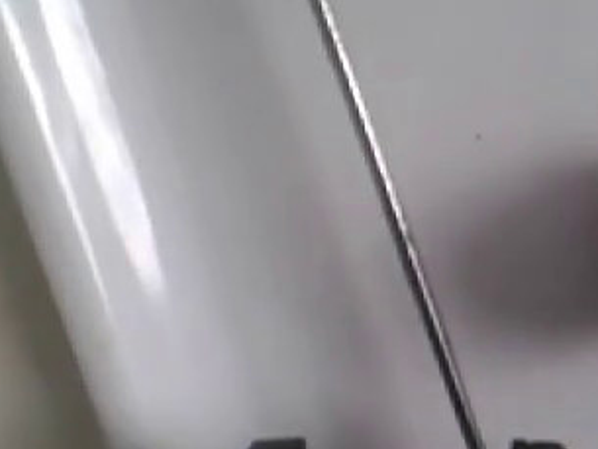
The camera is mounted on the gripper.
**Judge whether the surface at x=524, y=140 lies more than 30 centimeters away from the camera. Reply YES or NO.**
NO

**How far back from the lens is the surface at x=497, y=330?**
13.4 centimeters

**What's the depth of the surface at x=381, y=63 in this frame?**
12.9 centimeters

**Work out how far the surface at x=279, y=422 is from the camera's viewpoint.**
14.3 centimeters

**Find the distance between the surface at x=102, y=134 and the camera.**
13.5 centimeters

